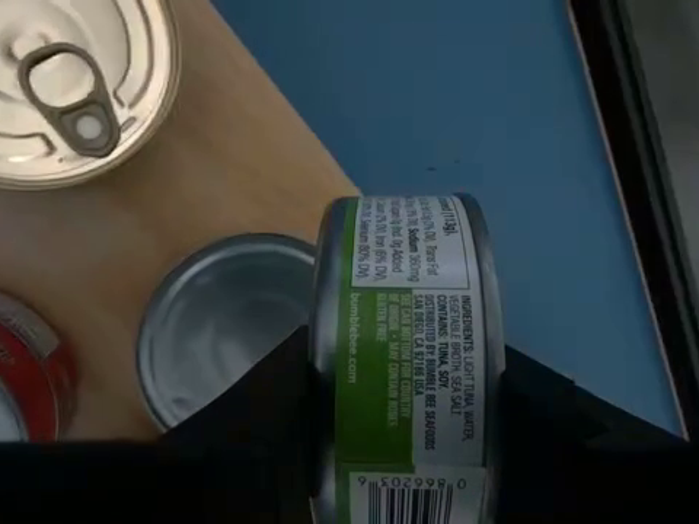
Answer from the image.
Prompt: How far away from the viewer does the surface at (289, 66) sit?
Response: 23 cm

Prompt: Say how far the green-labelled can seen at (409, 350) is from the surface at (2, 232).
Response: 16 cm

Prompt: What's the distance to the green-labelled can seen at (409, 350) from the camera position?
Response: 8 cm

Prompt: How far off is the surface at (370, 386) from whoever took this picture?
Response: 8 cm

